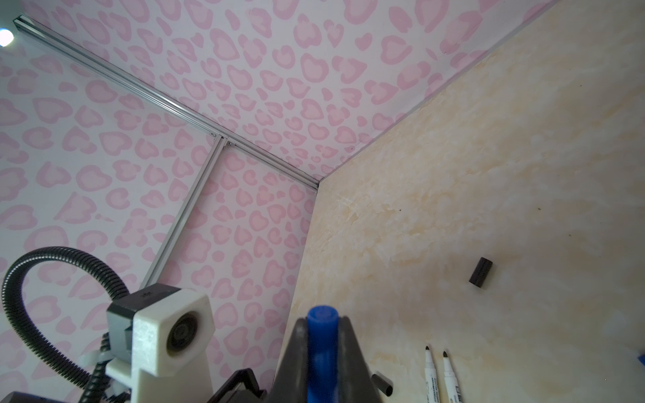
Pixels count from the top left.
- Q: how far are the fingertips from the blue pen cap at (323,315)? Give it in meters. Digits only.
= 0.012
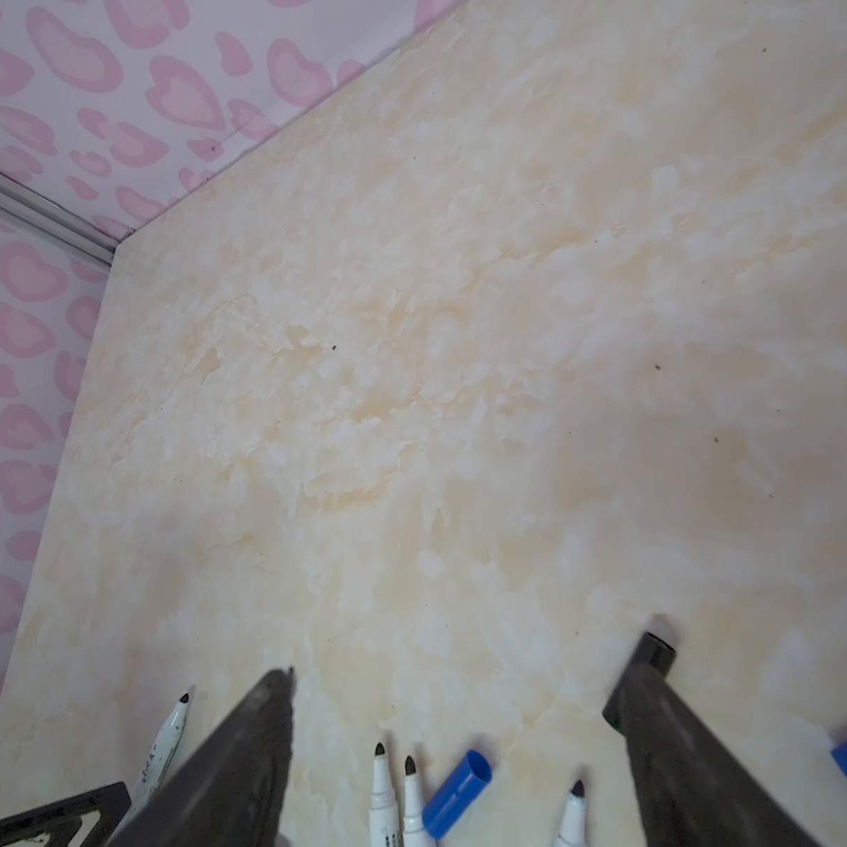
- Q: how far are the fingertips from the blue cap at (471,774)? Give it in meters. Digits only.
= 0.136
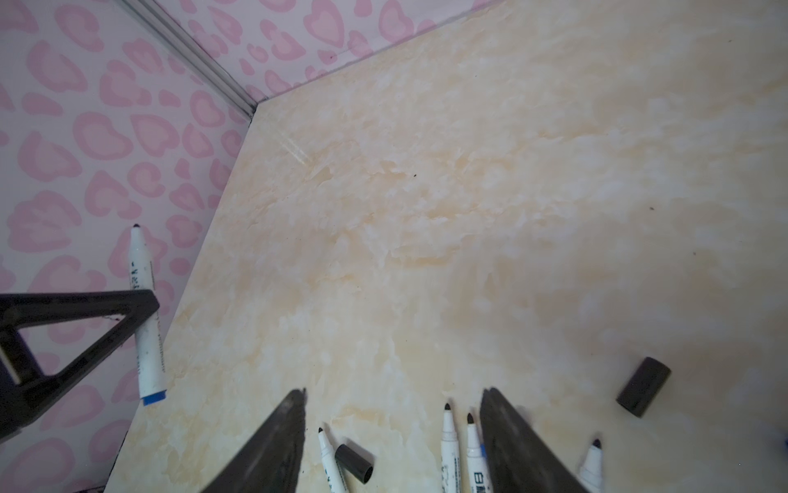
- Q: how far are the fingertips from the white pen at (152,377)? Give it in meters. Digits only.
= 0.191
